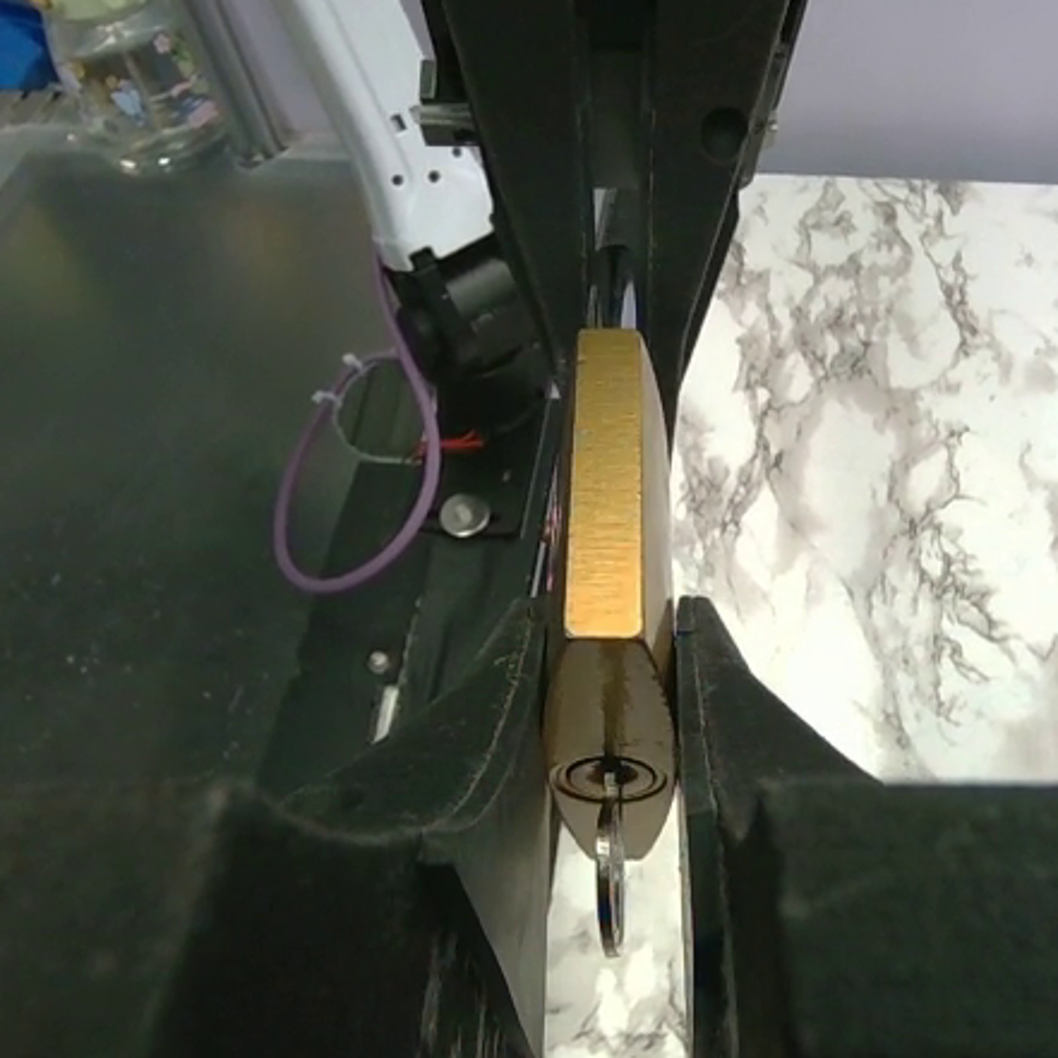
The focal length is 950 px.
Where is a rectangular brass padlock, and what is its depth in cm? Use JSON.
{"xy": [608, 701], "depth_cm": 11.0}
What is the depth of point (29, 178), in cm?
77.9
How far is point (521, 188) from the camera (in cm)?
16.1
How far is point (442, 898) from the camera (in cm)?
7.2
